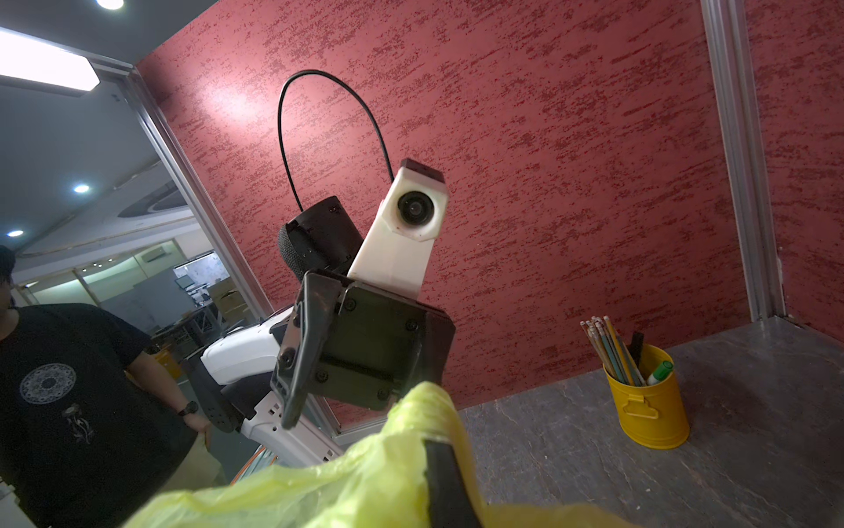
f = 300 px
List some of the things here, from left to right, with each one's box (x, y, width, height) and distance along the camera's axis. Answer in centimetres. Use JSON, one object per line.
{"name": "yellow metal bucket", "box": [607, 345, 83, 104], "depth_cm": 43.1}
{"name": "green marker", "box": [647, 361, 26, 25], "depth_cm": 42.7}

